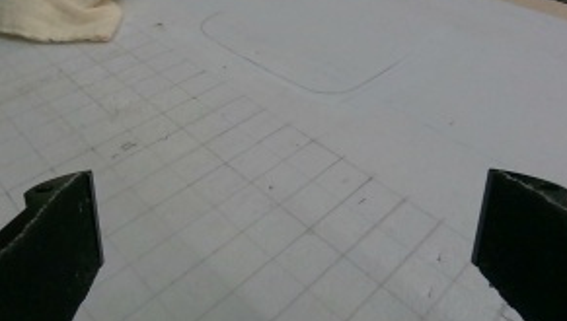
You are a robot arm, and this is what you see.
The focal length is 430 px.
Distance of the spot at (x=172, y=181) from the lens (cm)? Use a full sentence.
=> The distance between the lens and the spot at (x=172, y=181) is 20.8 cm.
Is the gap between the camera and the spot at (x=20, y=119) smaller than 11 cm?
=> no
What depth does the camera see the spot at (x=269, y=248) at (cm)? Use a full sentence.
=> Measured from the camera, the spot at (x=269, y=248) is 18.4 cm away.
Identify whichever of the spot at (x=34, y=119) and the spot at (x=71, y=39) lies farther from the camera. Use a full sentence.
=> Between the spot at (x=34, y=119) and the spot at (x=71, y=39), the greater distance from the camera belongs to the spot at (x=71, y=39).
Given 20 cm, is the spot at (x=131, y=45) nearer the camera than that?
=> no
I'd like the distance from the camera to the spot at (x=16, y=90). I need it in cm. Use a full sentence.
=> In camera coordinates, the spot at (x=16, y=90) has a depth of 25.8 cm.
